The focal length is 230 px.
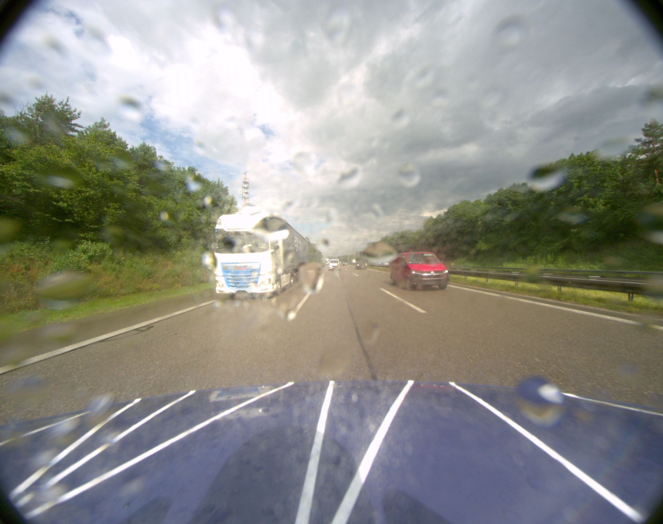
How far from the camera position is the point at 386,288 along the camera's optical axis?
13.0 metres

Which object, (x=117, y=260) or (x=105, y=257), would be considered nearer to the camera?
(x=105, y=257)

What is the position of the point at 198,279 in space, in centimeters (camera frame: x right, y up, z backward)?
(-1122, -120, -1942)

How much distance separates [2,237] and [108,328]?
11798 mm

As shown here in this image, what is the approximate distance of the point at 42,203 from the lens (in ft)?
46.9

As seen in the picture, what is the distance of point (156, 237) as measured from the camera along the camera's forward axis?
2019 cm

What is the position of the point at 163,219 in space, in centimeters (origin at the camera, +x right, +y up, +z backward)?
(-1580, 415, -2170)

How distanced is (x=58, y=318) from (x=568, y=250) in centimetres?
5319

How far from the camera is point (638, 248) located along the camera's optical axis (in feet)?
87.5

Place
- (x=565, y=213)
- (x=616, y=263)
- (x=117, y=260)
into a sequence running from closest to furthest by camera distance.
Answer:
(x=117, y=260) → (x=616, y=263) → (x=565, y=213)

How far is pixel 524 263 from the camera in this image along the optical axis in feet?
127

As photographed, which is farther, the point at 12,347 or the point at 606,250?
the point at 606,250

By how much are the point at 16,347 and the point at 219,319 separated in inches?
160

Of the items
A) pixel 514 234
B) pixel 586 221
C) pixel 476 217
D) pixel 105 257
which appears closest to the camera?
pixel 105 257

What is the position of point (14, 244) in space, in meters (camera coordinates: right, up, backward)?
(-16.13, 1.02, -11.81)

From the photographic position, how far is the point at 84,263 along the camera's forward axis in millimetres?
12991

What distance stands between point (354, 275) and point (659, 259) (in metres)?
31.1

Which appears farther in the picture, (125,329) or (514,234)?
(514,234)

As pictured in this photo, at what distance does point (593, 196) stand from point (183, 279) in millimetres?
53471

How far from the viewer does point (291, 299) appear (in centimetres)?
1044

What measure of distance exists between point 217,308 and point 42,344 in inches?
169

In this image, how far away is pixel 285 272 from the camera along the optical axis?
41.3 feet

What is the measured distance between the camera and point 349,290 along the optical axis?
13.1 m
